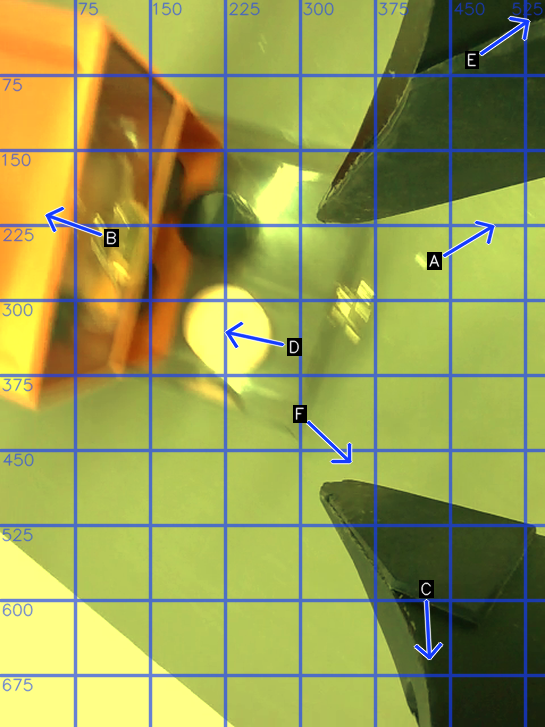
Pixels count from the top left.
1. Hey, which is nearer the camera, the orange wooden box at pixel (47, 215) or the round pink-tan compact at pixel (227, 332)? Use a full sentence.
The nearer to the camera, of the orange wooden box at pixel (47, 215) and the round pink-tan compact at pixel (227, 332), is the orange wooden box.
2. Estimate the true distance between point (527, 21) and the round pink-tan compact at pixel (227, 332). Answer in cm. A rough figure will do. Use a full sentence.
Point (527, 21) and the round pink-tan compact at pixel (227, 332) sit about 26 cm from each other.
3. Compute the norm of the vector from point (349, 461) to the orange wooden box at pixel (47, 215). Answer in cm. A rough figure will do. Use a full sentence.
The vector from point (349, 461) to the orange wooden box at pixel (47, 215) has a length of 25 cm.
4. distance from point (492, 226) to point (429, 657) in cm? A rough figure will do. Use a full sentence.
Measured in 3D, the distance from point (492, 226) to point (429, 657) is 28 cm.
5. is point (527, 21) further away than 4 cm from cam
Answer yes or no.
yes
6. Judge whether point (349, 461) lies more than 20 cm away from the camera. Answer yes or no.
yes
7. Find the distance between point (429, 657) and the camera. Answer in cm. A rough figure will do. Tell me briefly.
The depth at point (429, 657) is 7 cm.
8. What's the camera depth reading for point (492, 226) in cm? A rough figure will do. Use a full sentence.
From where the picture was taken, point (492, 226) is about 28 cm away.
